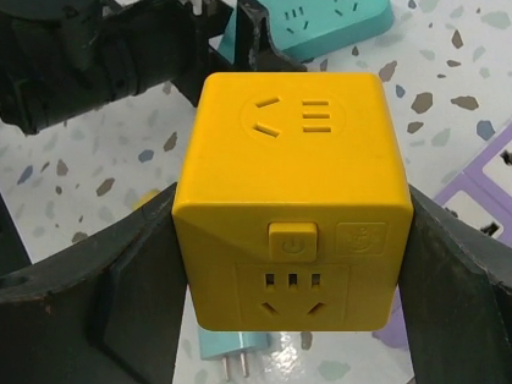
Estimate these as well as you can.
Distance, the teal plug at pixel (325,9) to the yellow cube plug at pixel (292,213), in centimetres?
30.0

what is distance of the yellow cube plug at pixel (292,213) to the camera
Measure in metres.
0.114

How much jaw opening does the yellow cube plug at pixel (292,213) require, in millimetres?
56

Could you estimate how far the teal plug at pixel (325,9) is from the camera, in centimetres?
38.7

